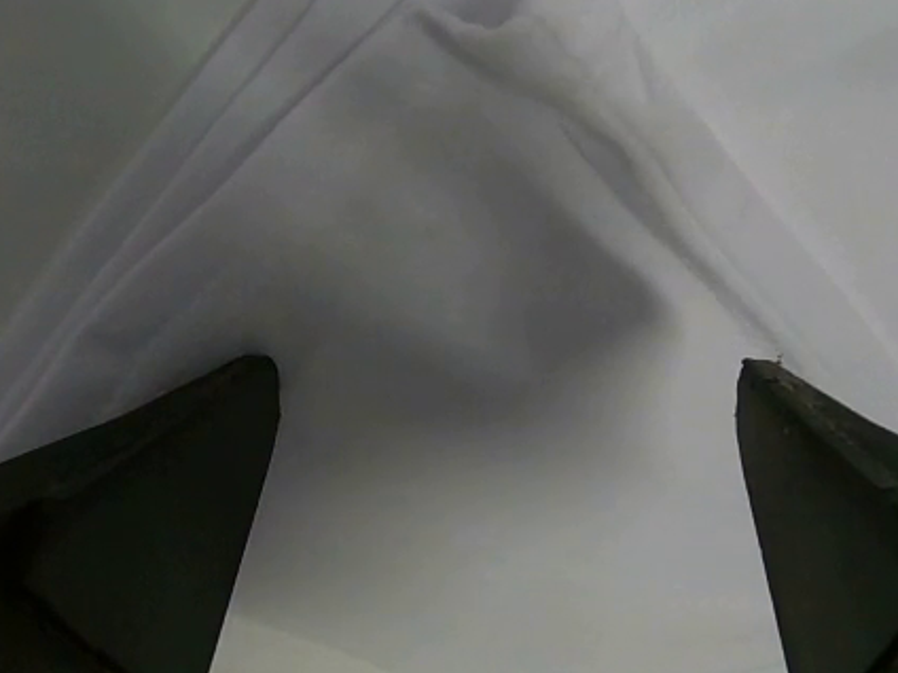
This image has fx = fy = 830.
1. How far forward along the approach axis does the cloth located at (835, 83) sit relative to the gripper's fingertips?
0.050 meters
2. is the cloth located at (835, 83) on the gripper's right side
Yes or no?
yes
